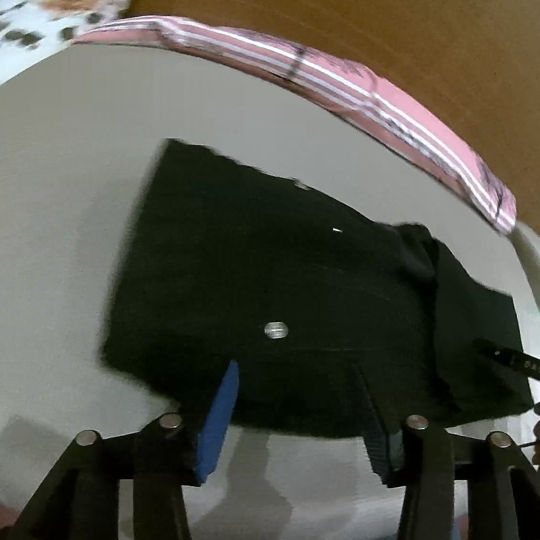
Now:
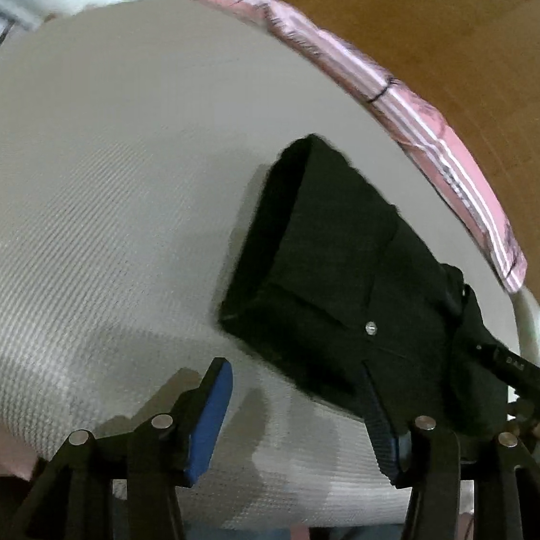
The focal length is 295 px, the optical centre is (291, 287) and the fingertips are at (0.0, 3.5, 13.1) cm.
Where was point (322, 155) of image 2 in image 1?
[177, 154]
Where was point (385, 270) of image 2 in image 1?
[294, 256]
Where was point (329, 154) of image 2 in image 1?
[186, 150]
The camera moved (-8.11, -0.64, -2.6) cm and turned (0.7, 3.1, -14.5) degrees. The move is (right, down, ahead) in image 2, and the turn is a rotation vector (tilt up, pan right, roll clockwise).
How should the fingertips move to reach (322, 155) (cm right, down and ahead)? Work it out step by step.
Match in image 1: (177, 154)
Lens distortion: too large to triangulate
Depth by eye ≈ 17.8 cm
Right of the camera ≈ 2.0 cm
Down from the camera ≈ -8.6 cm
From the fingertips = (right, down, depth) - fingertips = (2.0, -8.6, 17.8) - (0.0, 3.5, 13.1) = (2.0, -12.1, 4.7) cm
Between the fingers? no
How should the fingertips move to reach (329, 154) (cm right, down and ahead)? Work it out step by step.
Match in image 1: (186, 150)
Lens distortion: too large to triangulate
Depth by eye ≈ 18.3 cm
Right of the camera ≈ 2.5 cm
Down from the camera ≈ -9.0 cm
From the fingertips = (right, down, depth) - fingertips = (2.5, -9.0, 18.3) - (0.0, 3.5, 13.1) = (2.5, -12.5, 5.2) cm
Between the fingers? no
